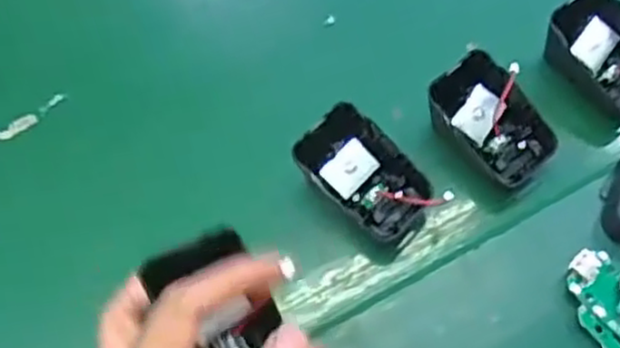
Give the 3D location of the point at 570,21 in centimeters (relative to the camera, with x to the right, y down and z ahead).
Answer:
(14.3, -8.4, 38.9)

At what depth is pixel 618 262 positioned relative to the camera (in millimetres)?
350

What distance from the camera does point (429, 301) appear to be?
1.174ft

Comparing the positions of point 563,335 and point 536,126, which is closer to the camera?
point 563,335

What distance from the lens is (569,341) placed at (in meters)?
0.340

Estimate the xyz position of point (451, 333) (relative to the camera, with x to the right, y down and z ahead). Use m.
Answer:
(0.070, 0.080, 0.352)

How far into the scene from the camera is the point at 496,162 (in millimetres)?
383

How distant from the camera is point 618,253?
353mm

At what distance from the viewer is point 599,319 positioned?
0.337 m

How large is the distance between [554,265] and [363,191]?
0.105 metres

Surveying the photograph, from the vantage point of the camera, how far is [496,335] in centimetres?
34.9

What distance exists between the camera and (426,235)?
0.396 m

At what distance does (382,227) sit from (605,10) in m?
0.177

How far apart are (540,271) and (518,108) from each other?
0.293 feet

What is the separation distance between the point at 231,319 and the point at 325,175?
11.4 centimetres

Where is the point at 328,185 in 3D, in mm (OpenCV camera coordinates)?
(10, 6, 373)

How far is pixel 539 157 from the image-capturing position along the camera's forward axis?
382mm

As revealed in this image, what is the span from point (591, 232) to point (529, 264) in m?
0.037

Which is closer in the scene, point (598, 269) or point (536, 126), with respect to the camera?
point (598, 269)

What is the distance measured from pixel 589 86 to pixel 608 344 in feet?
0.474
